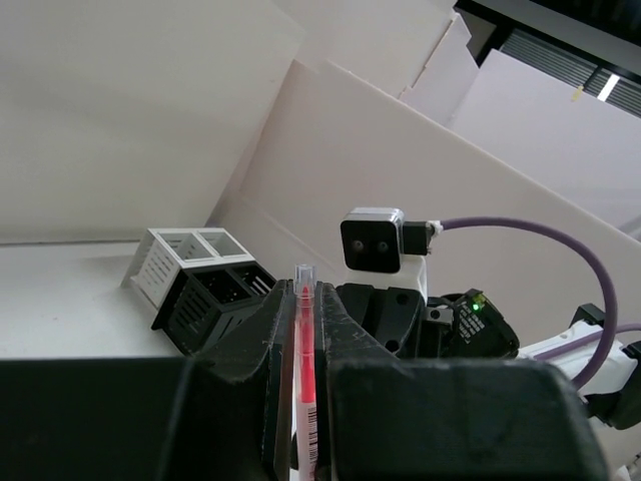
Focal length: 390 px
From where the camera stands, is the point at 482,20 or the point at 422,259 closer?
Answer: The point at 422,259 is nearer the lens.
Is it the point at 345,43 or the point at 572,139 that's farther from the camera?
Answer: It's the point at 572,139.
Which object, the point at 463,82 or the point at 328,207, has more distance to the camera?
Answer: That's the point at 463,82.
depth from camera for the point at 317,20
Report lengths in cm.
Answer: 89 cm.
Between the point at 572,139 and the point at 422,259, how far is it, in cm?
Answer: 177 cm
